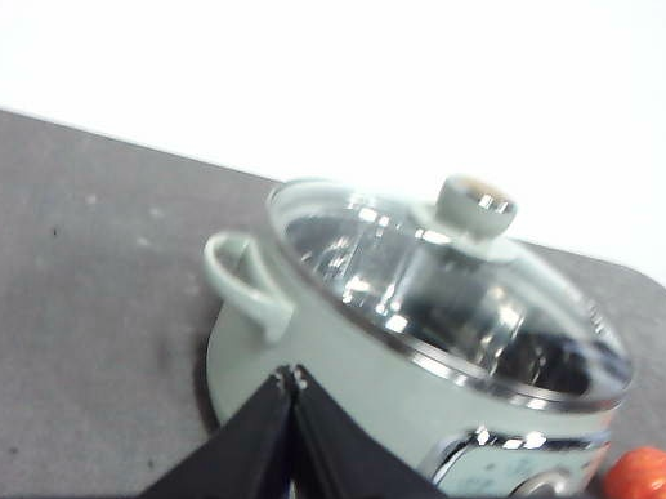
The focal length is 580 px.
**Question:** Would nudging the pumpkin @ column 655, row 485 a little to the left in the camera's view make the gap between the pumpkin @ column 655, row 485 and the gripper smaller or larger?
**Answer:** smaller

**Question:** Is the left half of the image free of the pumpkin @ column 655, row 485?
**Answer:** yes

